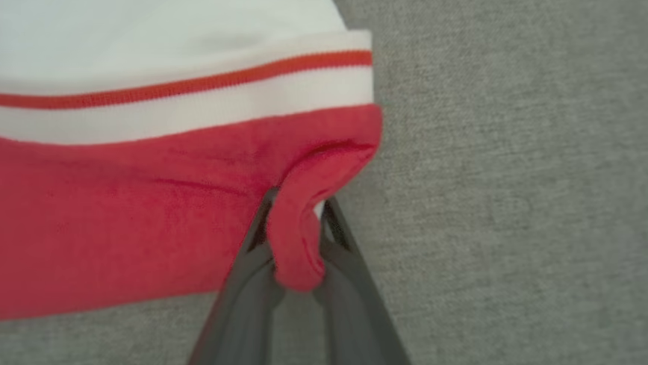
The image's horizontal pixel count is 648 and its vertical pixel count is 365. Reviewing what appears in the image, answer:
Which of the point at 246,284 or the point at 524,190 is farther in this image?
the point at 524,190

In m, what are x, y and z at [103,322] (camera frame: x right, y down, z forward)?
(-0.059, 0.038, 0.093)

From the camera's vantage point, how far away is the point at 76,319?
0.306 feet

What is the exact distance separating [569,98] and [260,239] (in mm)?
97

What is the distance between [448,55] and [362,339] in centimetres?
8.8

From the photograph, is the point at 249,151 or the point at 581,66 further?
the point at 581,66

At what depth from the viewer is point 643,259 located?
0.10m

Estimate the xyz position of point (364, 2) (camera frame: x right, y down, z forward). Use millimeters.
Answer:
(13, -58, 119)

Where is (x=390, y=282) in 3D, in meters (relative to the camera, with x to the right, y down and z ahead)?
(0.017, 0.026, 0.099)

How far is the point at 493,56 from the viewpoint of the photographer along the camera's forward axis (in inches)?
4.51

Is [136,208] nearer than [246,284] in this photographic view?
No

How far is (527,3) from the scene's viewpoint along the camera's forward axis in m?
0.12

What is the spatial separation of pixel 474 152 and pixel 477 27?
0.04 meters

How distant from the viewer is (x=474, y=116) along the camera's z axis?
10.9 cm

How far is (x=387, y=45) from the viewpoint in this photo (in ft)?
0.38

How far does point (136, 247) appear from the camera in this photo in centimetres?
9.5

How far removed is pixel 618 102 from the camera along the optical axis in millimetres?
112

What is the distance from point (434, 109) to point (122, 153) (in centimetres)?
8.8

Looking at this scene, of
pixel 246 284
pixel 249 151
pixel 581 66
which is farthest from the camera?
pixel 581 66

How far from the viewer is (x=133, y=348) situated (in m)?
0.09

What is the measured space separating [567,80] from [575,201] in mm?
36

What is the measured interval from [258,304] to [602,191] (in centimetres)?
9.6

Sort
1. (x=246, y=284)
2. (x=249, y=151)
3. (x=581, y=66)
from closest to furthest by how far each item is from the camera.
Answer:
(x=246, y=284) → (x=249, y=151) → (x=581, y=66)
